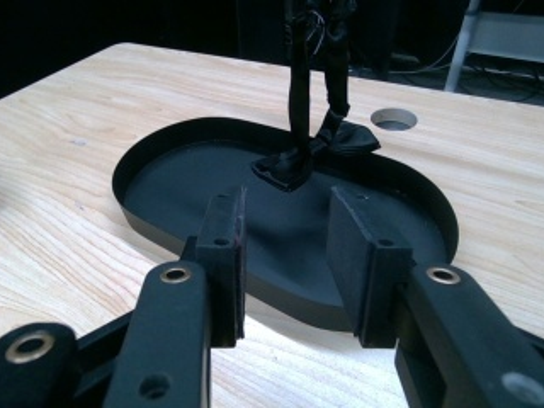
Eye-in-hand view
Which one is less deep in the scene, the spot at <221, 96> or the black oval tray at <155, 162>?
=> the black oval tray at <155, 162>
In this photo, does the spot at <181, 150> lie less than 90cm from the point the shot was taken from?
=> yes
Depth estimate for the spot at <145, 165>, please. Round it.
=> ~38cm
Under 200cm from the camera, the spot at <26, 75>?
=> yes
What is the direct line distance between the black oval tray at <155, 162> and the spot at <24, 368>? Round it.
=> ~35cm
